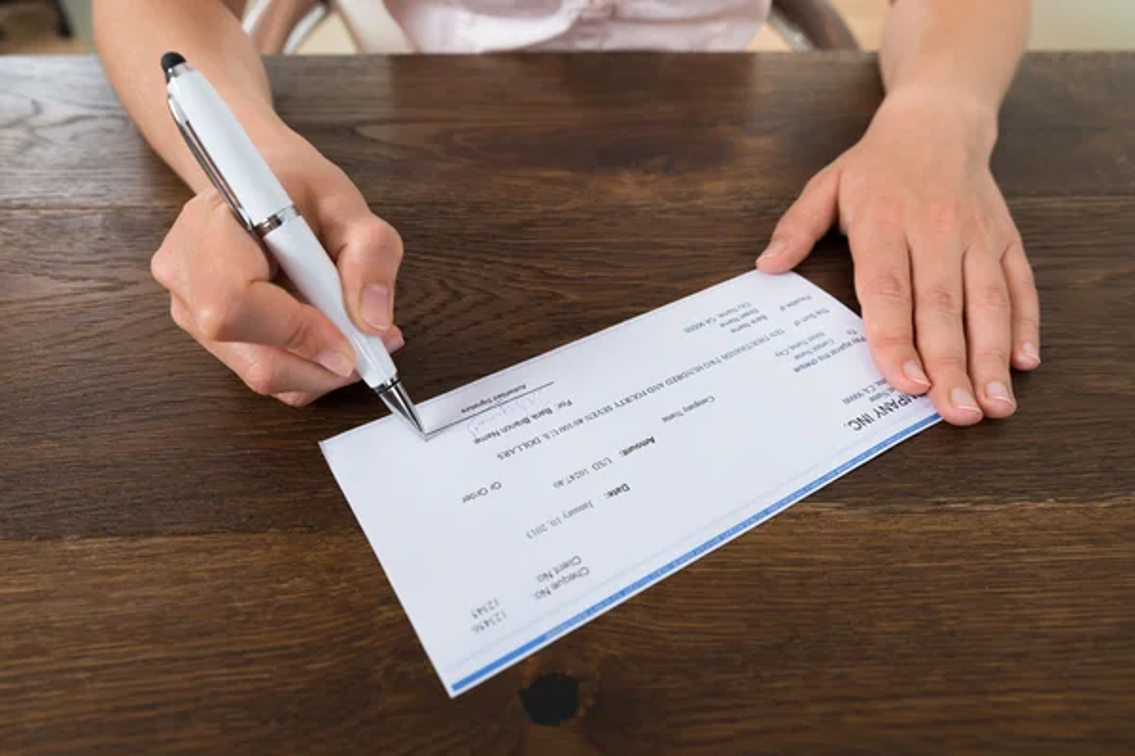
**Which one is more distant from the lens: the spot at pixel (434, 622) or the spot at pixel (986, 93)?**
The spot at pixel (986, 93).

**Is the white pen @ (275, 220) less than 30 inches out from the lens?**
Yes.

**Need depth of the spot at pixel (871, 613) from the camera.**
About 12 inches.

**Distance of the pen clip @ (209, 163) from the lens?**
About 12 inches.

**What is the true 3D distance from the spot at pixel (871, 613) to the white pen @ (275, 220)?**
About 8 inches.

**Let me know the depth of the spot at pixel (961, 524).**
About 12 inches.

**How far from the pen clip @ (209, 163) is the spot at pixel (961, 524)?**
About 9 inches.

